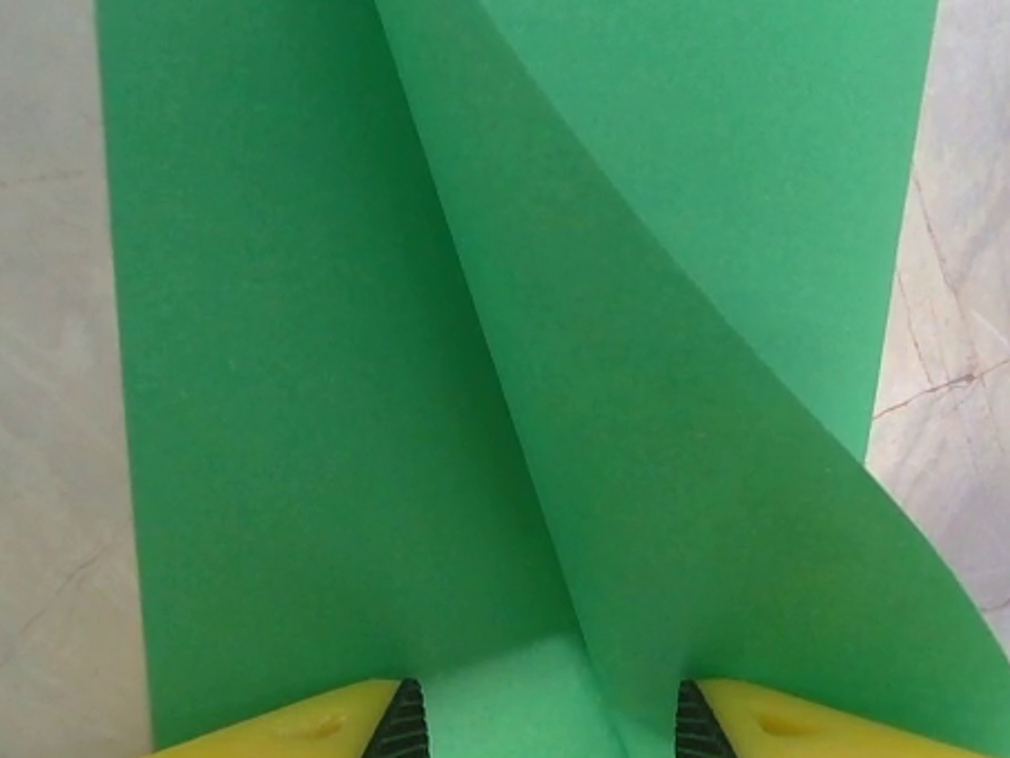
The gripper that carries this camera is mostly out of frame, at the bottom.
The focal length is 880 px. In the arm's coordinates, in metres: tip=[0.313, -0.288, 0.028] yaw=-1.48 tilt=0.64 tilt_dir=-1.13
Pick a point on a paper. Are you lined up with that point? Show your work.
Paper: pixel (511, 195)
Where the gripper would land if it went straight down: (508, 690)
Gap right in the image ≈ 0.001 m
Gap up in the image ≈ 0.054 m
Image right, in the arm's axes = (cos(yaw), sin(yaw)) = (cos(-1.48), sin(-1.48)) = (0.091, -0.996)
Image up, in the arm's axes = (-sin(yaw), cos(yaw)) = (0.996, 0.091)
Move = gap right × image right + gap up × image up = 0.001 × (0.091, -0.996) + 0.054 × (0.996, 0.091) = (0.054, 0.004) m
New position = tip + move = (0.313, -0.288) + (0.054, 0.004) = (0.367, -0.284) m
Length of the move = √(0.054² + 0.004²) = 0.054 m
Lined up (within 0.02 m)? 0.054 ≥ 0.02, so no
